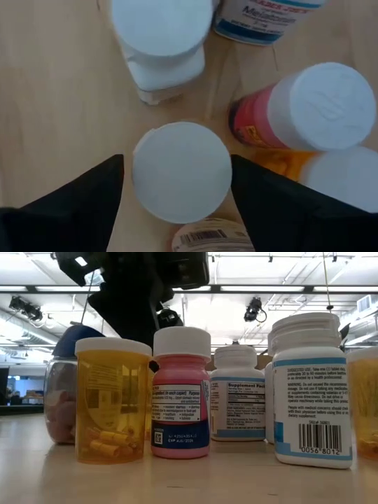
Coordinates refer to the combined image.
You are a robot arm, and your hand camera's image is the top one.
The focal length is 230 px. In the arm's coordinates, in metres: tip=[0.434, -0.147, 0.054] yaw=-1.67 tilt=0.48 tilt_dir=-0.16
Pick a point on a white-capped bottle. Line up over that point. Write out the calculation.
White-capped bottle: pixel (181, 170)
Going straight down, the gripper lands at: (180, 167)
Gap right in the image ≈ -0.001 m
Gap up in the image ≈ -0.001 m
Image right, in the arm's axes = (cos(yaw), sin(yaw)) = (cos(-1.67), sin(-1.67)) = (-0.099, -0.995)
Image up, in the arm's axes = (-sin(yaw), cos(yaw)) = (0.995, -0.099)
Move = gap right × image right + gap up × image up = -0.001 × (-0.099, -0.995) + (-0.001) × (0.995, -0.099) = (-0.001, 0.001) m
New position = tip + move = (0.434, -0.147) + (-0.001, 0.001) = (0.433, -0.146) m
Distance to move = √((-0.001)² + 0.001²) = 0.001 m
Already lined up (within 0.02 m)? 0.001 < 0.02, so yes
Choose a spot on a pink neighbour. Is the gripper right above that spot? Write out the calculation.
Pink neighbour: pixel (298, 113)
Going straight down, the gripper lands at: (180, 167)
Gap right in the image ≈ 0.047 m
Gap up in the image ≈ 0.023 m
Image right, in the arm's axes = (cos(yaw), sin(yaw)) = (cos(-1.67), sin(-1.67)) = (-0.099, -0.995)
Image up, in the arm's axes = (-sin(yaw), cos(yaw)) = (0.995, -0.099)
Move = gap right × image right + gap up × image up = 0.047 × (-0.099, -0.995) + 0.023 × (0.995, -0.099) = (0.018, -0.049) m
New position = tip + move = (0.434, -0.147) + (0.018, -0.049) = (0.452, -0.196) m
Distance to move = √(0.018² + (-0.049)²) = 0.052 m
Lined up (within 0.02 m)? 0.052 ≥ 0.02, so no
